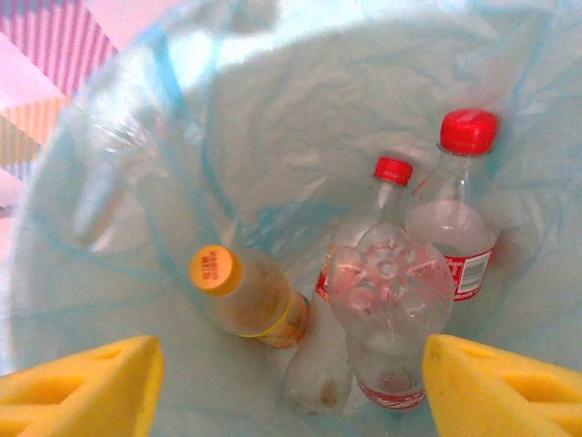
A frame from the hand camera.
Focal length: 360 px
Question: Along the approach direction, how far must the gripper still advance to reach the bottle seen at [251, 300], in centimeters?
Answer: 12.7

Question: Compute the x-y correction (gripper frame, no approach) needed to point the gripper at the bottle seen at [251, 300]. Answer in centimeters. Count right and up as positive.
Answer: (-2.6, -8.5)

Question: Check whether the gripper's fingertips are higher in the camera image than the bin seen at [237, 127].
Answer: no

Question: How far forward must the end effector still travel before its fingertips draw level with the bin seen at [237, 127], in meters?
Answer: 0.168

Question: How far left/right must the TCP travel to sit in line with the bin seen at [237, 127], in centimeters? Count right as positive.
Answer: -3.4

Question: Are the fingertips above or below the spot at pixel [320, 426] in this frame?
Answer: above

